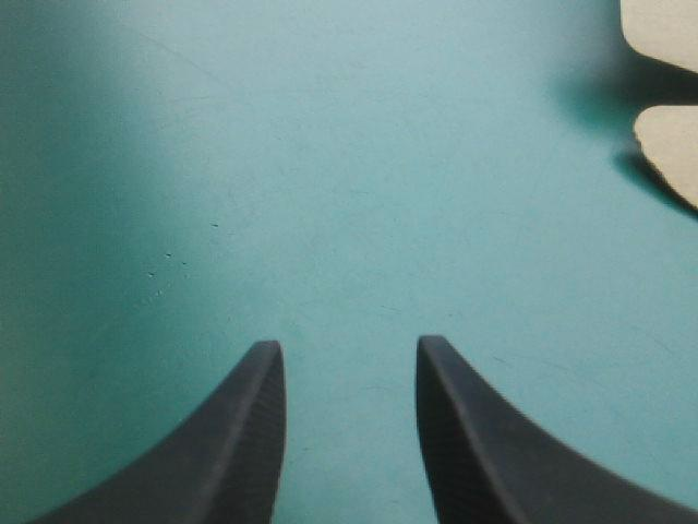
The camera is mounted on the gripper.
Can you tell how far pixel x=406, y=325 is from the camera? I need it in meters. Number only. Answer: 0.278
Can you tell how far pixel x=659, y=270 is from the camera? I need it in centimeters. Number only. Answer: 30.3
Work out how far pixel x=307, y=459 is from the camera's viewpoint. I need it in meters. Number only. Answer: 0.240
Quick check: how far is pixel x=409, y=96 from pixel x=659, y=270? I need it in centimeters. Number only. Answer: 18.7
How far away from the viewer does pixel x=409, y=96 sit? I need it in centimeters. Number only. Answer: 37.3
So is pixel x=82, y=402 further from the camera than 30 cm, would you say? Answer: nope
